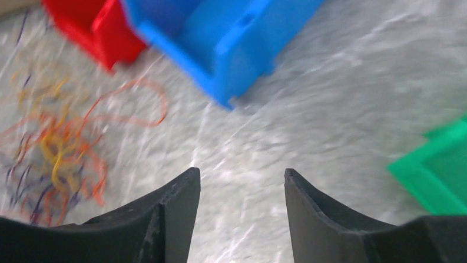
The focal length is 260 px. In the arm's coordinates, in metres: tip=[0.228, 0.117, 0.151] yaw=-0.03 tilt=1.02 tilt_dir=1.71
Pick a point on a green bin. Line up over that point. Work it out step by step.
Green bin: at (456, 171)
Going straight down, the gripper lands at: (279, 172)
Error right in the image ≈ 0.171 m
Error up in the image ≈ 0.002 m
Image right, in the arm's axes = (cos(yaw), sin(yaw)) = (cos(-0.03), sin(-0.03)) = (1.000, -0.030)
Image up, in the arm's axes = (-sin(yaw), cos(yaw)) = (0.030, 1.000)
Move = error right × image right + error up × image up = 0.171 × (1.000, -0.030) + 0.002 × (0.030, 1.000) = (0.171, -0.003) m
Target = tip + move = (0.228, 0.117) + (0.171, -0.003) = (0.399, 0.114) m
Distance to move = √(0.171² + (-0.003)²) = 0.171 m
Already lined up (within 0.02 m)? 0.171 ≥ 0.02, so no
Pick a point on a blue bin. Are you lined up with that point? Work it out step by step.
Blue bin: at (232, 35)
Going straight down, the gripper lands at: (279, 172)
Error right in the image ≈ -0.016 m
Error up in the image ≈ 0.103 m
Image right, in the arm's axes = (cos(yaw), sin(yaw)) = (cos(-0.03), sin(-0.03)) = (1.000, -0.030)
Image up, in the arm's axes = (-sin(yaw), cos(yaw)) = (0.030, 1.000)
Move = error right × image right + error up × image up = -0.016 × (1.000, -0.030) + 0.103 × (0.030, 1.000) = (-0.013, 0.103) m
Target = tip + move = (0.228, 0.117) + (-0.013, 0.103) = (0.215, 0.220) m
Distance to move = √((-0.013)² + 0.103²) = 0.104 m
Lined up (within 0.02 m)? 0.104 ≥ 0.02, so no
